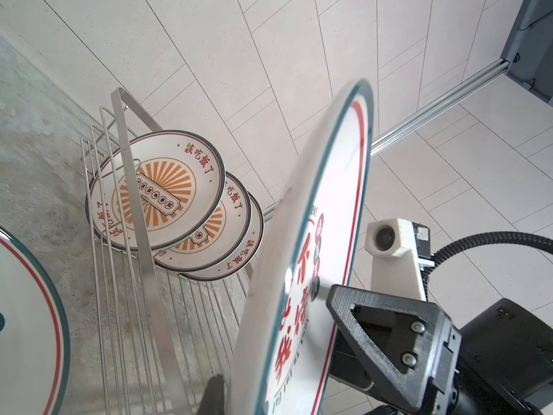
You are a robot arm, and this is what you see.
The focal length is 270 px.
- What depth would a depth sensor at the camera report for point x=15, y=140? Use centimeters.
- I'd say 27.1 centimeters.
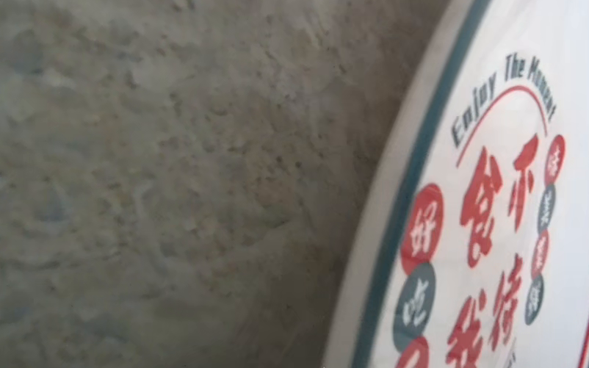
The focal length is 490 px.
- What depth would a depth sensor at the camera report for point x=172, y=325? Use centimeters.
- I'd say 8.3 centimeters.
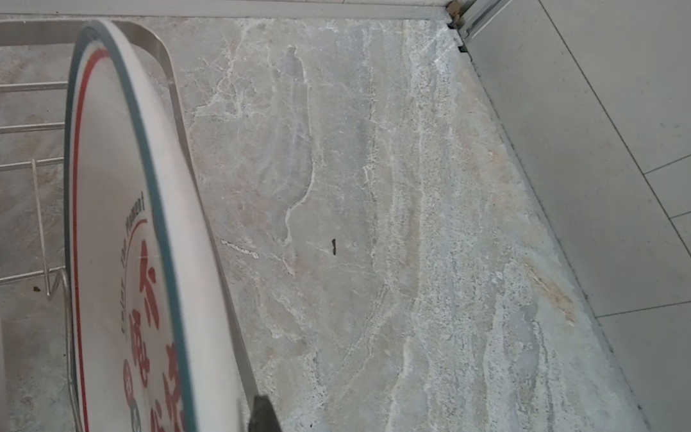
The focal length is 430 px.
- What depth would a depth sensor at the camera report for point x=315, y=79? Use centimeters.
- I'd say 37.0 centimeters.
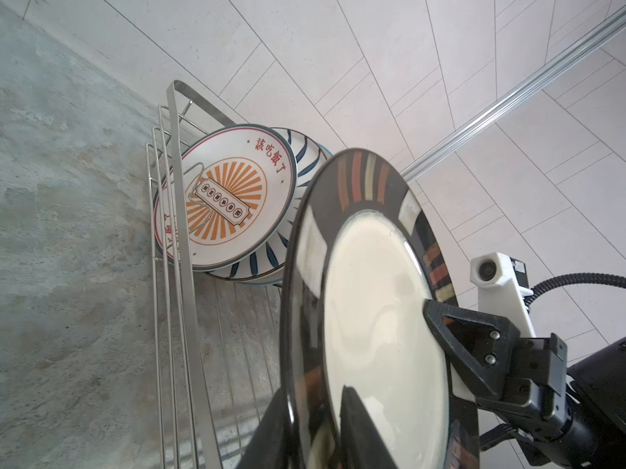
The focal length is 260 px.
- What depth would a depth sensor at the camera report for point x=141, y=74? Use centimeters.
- I'd say 45.0 centimeters.
